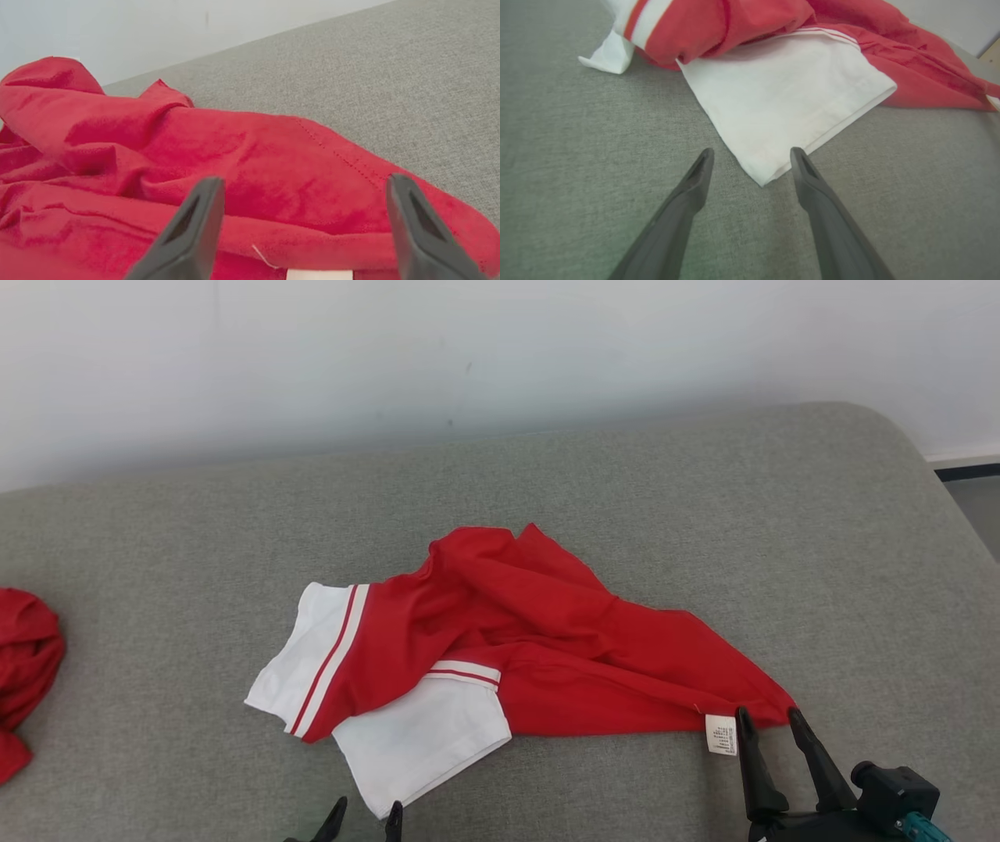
Prompt: distance from camera to the surface at (469, 32) (m)? Round it. Format: JSON
Response: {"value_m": 0.29}

Prompt: Which is the more distant of the surface at (169, 271) and the surface at (41, 128)? Format: JSON
Response: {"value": "surface at (41, 128)"}

Prompt: How far does the surface at (125, 143) lie from the point of view of this shot (m)? Round it. Format: JSON
Response: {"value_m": 0.24}

Prompt: Which of the two, the surface at (324, 78) or the surface at (288, 117), is further from the camera? Format: JSON
Response: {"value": "surface at (324, 78)"}

Prompt: In this picture, how far from the camera is the surface at (301, 254) (m)? Round it. Format: JSON
Response: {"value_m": 0.16}

Prompt: Determine the distance from the surface at (169, 271) to the surface at (324, 78). Use m. Round it. Format: JSON
Response: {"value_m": 0.24}

